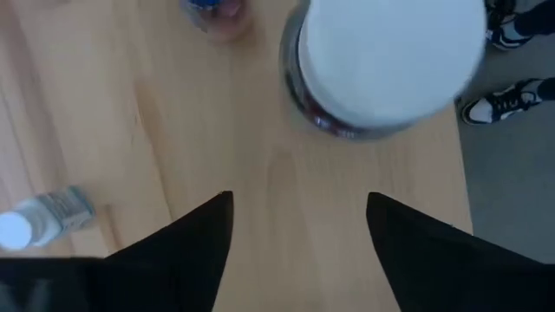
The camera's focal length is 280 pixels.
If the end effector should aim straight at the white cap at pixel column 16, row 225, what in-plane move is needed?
266 mm left, then 98 mm down
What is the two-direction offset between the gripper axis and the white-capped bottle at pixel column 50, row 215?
251 mm left, then 101 mm down
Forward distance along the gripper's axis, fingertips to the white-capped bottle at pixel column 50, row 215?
~157 mm
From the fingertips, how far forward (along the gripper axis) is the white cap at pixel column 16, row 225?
~134 mm
